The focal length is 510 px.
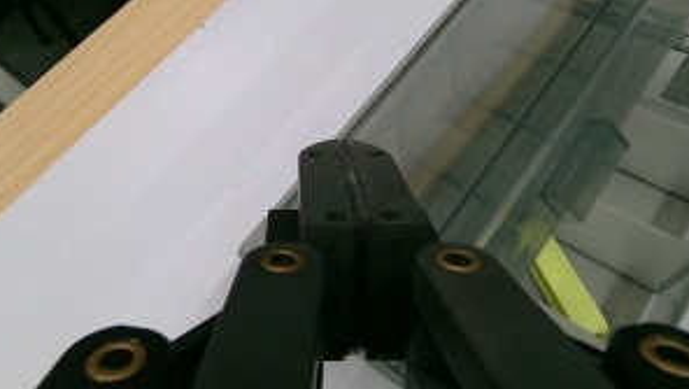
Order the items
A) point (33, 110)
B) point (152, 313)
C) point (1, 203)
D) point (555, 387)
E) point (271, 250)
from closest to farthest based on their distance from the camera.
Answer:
point (555, 387) < point (271, 250) < point (152, 313) < point (1, 203) < point (33, 110)

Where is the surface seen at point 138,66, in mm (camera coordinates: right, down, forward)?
(-151, -94, 358)

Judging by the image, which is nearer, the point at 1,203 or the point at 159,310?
the point at 159,310

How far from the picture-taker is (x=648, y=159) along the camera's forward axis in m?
0.23

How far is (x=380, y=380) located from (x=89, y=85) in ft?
0.96

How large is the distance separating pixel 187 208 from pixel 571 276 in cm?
18.8

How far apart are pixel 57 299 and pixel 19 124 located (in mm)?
163

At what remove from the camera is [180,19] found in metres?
0.38

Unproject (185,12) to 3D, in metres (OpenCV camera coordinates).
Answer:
(-0.124, -0.141, 0.381)

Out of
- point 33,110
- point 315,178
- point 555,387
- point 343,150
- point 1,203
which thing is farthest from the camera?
point 33,110

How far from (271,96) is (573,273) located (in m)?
0.19

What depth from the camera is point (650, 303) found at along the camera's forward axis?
0.22 m

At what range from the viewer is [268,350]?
0.06 meters

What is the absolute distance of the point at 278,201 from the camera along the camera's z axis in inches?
10.41

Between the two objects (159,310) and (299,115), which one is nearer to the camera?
(159,310)

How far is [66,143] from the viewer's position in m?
0.33

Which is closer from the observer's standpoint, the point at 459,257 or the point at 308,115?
the point at 459,257

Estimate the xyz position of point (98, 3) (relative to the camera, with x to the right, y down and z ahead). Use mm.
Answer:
(-706, -548, 1386)

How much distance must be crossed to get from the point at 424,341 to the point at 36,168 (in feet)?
1.08

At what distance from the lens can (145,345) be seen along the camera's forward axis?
0.202ft

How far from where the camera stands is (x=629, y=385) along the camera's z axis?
61 millimetres

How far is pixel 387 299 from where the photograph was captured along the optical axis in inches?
3.41

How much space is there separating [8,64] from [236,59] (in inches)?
54.11
